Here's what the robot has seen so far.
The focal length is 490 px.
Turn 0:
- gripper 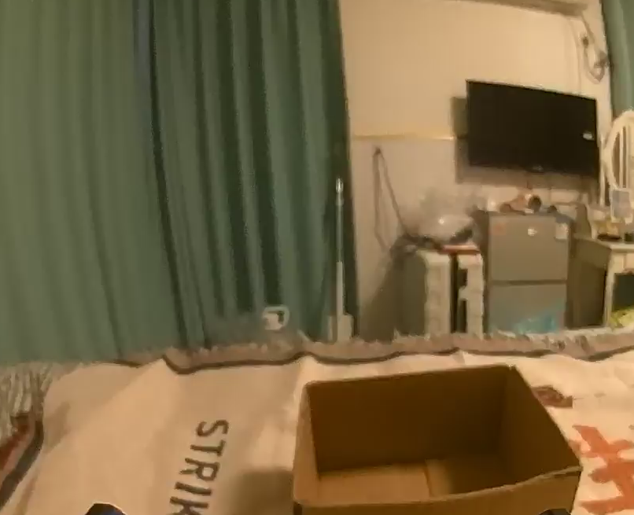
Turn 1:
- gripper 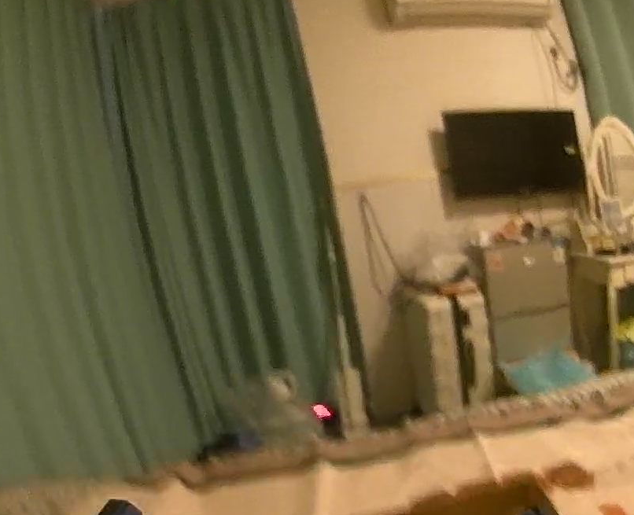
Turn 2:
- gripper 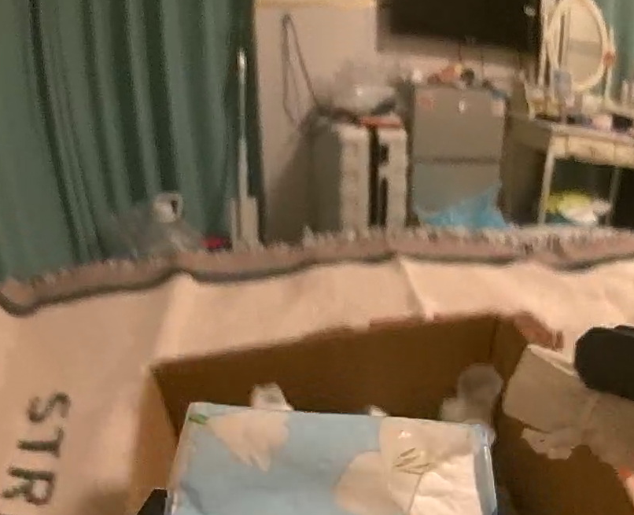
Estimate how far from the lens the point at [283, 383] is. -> 0.27 meters
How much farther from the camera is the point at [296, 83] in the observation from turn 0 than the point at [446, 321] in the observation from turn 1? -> 0.42 meters
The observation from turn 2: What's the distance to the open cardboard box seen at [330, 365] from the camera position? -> 0.27 meters
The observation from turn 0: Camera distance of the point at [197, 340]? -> 2.41 meters
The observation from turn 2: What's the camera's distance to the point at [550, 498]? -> 0.22 meters
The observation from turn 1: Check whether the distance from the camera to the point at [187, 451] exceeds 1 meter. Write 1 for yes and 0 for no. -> 1
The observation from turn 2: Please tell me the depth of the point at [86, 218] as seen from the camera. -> 2.03 meters
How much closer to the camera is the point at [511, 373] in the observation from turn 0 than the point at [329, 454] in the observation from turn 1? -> 0.24 meters
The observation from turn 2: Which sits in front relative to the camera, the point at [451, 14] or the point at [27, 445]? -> the point at [27, 445]
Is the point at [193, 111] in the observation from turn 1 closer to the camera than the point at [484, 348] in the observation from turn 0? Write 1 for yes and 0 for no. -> 0
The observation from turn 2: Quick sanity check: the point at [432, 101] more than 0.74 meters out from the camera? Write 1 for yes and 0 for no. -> 1
